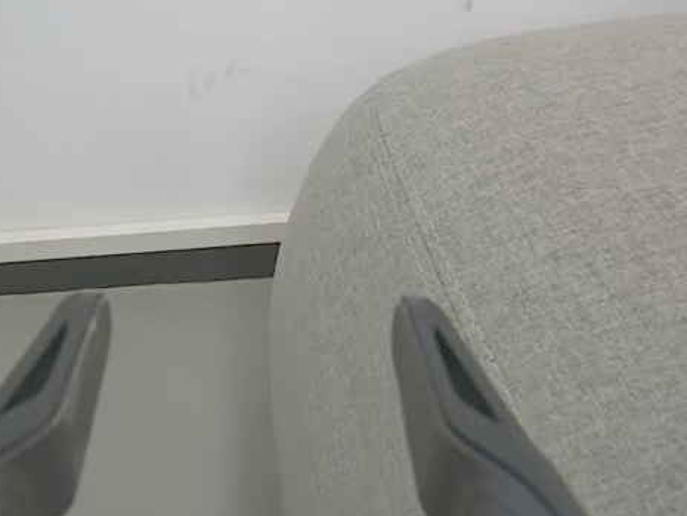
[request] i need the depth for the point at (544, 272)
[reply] 20.3cm.
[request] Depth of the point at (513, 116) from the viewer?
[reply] 25.7cm.
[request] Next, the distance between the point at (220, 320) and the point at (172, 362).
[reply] 6.4cm.
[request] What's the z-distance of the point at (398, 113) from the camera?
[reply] 28.8cm.
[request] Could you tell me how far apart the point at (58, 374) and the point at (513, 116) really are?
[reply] 20.5cm.
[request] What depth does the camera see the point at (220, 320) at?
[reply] 64.8cm.
